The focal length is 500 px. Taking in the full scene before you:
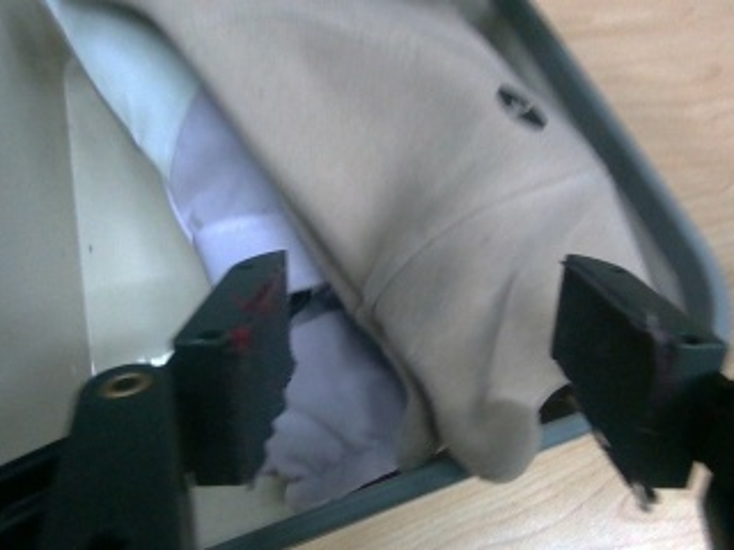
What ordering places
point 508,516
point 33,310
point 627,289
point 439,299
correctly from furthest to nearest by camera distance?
point 508,516
point 33,310
point 439,299
point 627,289

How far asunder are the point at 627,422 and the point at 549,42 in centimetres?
14.9

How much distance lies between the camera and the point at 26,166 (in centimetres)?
17.5

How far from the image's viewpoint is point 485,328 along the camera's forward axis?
0.330ft

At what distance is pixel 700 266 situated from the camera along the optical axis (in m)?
0.137

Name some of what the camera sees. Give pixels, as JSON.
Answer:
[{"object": "small dark button", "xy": [521, 106]}]

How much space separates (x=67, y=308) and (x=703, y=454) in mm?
187

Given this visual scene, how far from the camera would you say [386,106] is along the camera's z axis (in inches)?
5.21

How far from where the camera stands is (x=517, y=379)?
9.9 centimetres

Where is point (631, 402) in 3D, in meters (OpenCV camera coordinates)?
(0.041, 0.020, 0.076)

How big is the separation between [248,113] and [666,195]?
0.407 ft

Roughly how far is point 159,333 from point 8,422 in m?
0.074

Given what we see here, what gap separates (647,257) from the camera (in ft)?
0.500

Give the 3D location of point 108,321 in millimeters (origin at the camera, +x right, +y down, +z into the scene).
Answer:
(-98, 18, 190)

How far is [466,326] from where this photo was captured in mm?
103

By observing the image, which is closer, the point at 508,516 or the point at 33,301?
the point at 33,301

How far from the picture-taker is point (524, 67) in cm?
18.9

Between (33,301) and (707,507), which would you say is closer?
(707,507)
